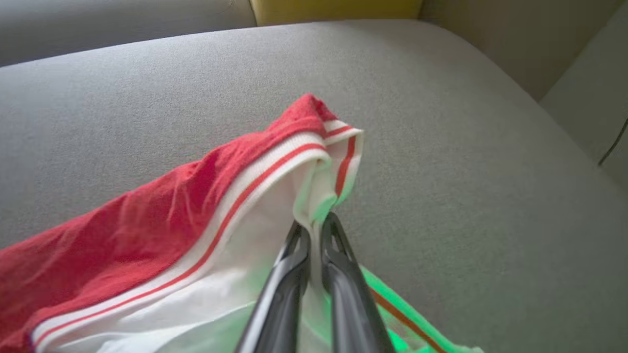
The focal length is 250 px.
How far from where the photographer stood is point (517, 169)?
208 millimetres

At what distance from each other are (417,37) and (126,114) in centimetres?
36.0

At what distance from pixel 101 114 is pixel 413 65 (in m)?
0.330

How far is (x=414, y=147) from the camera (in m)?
0.218

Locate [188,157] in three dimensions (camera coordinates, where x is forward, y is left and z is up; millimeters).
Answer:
(203, 100, 15)

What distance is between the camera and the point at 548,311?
149 millimetres

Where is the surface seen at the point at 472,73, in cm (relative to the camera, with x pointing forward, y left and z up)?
(29.2, -18.4, 11.9)

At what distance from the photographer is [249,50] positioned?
309 mm

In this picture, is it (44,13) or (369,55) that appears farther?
(44,13)

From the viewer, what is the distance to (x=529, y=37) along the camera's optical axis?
365mm

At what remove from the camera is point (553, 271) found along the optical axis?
0.161m

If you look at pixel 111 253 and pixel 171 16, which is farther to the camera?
pixel 171 16

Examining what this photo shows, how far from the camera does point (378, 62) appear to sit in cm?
29.7

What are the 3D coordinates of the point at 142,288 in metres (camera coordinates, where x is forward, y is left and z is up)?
(0.131, 0.090, -0.059)

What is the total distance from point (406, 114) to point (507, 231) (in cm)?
12.6

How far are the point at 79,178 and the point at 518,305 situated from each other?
1.044 ft

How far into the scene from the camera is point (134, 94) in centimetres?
25.2

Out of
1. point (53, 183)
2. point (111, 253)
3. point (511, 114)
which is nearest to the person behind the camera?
point (111, 253)

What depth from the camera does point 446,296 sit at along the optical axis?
0.502 feet

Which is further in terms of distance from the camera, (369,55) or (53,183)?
(369,55)

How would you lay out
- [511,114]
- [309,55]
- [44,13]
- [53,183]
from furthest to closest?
[44,13] → [309,55] → [511,114] → [53,183]

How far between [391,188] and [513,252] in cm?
9.0

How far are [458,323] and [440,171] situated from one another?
10.9cm
